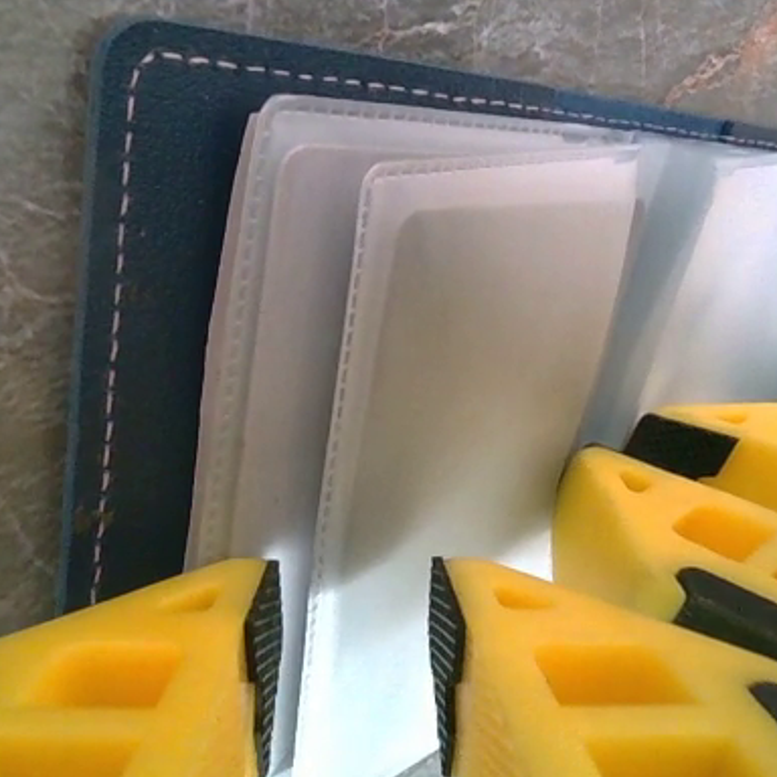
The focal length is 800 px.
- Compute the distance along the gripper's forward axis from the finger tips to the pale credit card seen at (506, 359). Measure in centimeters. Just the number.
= 2.5
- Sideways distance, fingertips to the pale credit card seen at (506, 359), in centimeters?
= right by 2.0
